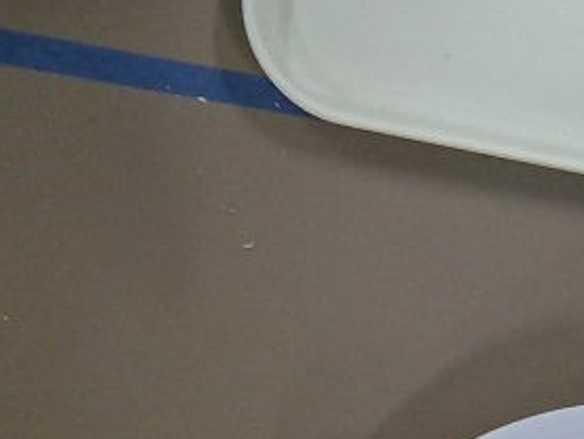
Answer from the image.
Checking: how far is pixel [448, 230] from my camera right now?
Estimated at 12.4 in.

How far is pixel [557, 288] from where the picture was taken?
It's 12.5 in away.

Looking at this photo, what's the depth of pixel [307, 11]?
Maybe 12.2 in.

the depth at pixel [230, 122]?
Approximately 12.2 in.

How far away does pixel [232, 307] sit from the point where this was shot?
It's 12.1 in away.

